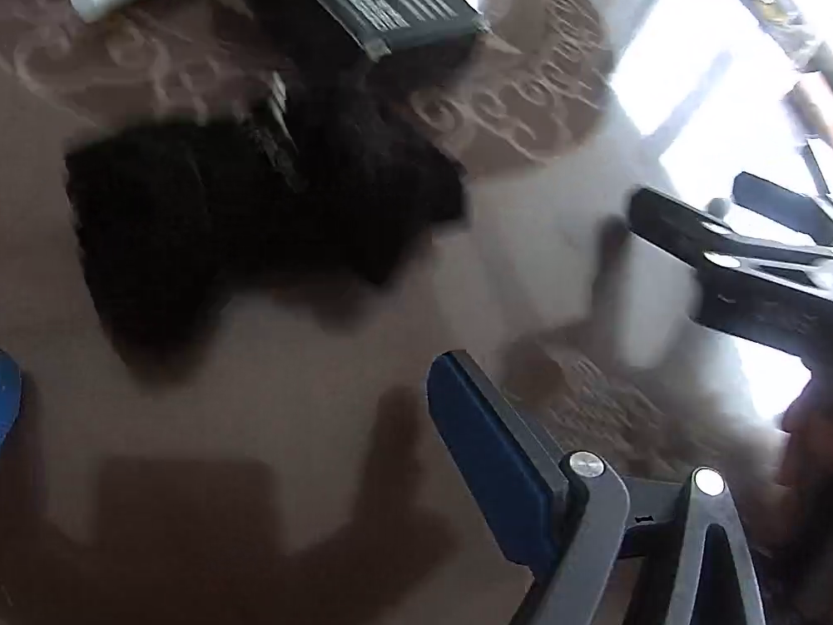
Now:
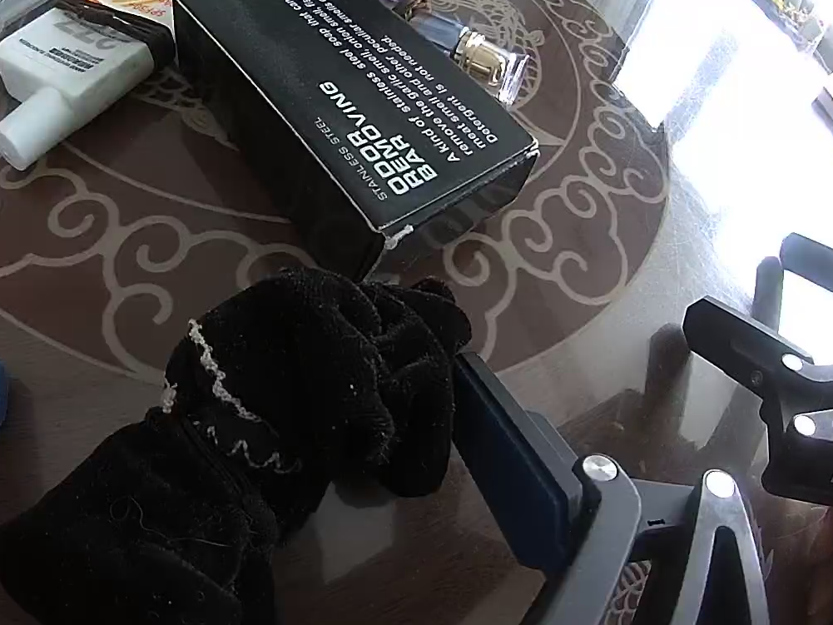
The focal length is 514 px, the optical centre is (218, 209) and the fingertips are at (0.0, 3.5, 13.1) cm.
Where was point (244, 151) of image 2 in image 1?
[261, 19]
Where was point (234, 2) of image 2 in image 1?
out of view
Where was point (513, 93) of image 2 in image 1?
[480, 5]
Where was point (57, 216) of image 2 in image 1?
[119, 53]
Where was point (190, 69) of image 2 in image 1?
out of view
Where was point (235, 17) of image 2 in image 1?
out of view
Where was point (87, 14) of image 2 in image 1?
out of view
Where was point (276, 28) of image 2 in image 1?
out of view
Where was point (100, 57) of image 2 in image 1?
out of view
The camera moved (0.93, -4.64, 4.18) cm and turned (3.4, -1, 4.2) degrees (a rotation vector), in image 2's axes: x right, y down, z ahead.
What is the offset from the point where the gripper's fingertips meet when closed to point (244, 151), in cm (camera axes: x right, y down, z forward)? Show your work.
Same point in image 1: (261, 19)
Lens distortion: too large to triangulate
Depth ≈ 15.2 cm
Right of the camera = (x − centre x) × depth / focal length = (244 − 218) × 15.2 / 514 = 0.8 cm
Down from the camera = (y − centre y) × depth / focal length = (151 − 209) × 15.2 / 514 = -1.7 cm
From the fingertips = (right, down, depth) − fingertips = (0.8, -1.7, 15.2) − (0.0, 3.5, 13.1) = (0.8, -5.2, 2.1) cm
Would the fingertips close on that exact spot? no
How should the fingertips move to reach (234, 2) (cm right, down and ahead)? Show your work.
Same point in image 1: out of view, so can't triangulate
Depth ≈ 14.7 cm
Right of the camera ≈ 0.5 cm
Down from the camera ≈ -6.3 cm
From the fingertips = (right, down, depth) − fingertips = (0.5, -6.3, 14.7) − (0.0, 3.5, 13.1) = (0.5, -9.8, 1.6) cm
Would the fingertips close on that exact spot? no
